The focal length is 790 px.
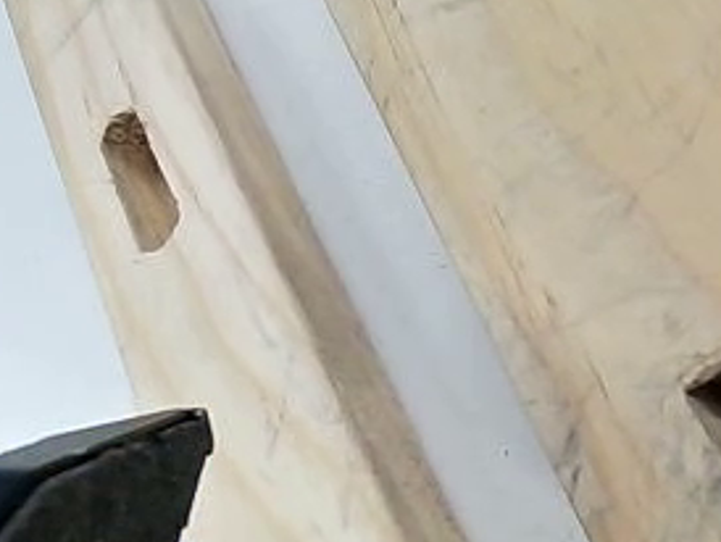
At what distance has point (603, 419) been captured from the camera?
9.9 cm

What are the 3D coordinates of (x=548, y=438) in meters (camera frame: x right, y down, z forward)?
(0.025, 0.022, 0.102)

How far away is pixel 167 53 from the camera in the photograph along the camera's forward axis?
6.83 inches

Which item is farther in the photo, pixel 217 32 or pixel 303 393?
pixel 217 32

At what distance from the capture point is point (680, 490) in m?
0.091

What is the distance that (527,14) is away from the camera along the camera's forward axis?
0.416ft

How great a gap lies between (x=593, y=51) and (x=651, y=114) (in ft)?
0.047

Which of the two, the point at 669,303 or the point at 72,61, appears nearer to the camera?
the point at 669,303

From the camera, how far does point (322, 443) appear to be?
12.6cm

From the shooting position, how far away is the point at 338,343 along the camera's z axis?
13.9 cm

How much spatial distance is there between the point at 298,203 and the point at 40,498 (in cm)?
9.9

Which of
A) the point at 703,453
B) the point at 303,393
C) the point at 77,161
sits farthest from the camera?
the point at 77,161

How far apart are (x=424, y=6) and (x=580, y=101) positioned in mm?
33

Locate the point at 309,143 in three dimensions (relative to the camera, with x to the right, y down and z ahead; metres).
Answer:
(-0.009, -0.025, 0.172)

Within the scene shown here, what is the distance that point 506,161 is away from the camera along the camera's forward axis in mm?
120

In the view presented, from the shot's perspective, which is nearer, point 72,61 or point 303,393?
point 303,393

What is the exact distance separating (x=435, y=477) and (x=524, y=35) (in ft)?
0.234

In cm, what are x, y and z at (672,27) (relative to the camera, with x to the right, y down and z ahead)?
(4.4, -3.5, 11.4)

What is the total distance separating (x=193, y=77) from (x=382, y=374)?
0.228 ft

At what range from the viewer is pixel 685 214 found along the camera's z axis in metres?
0.104

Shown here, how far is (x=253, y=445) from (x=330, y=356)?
19mm

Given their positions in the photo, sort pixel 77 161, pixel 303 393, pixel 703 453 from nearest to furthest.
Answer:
1. pixel 703 453
2. pixel 303 393
3. pixel 77 161

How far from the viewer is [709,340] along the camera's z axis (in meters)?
0.096
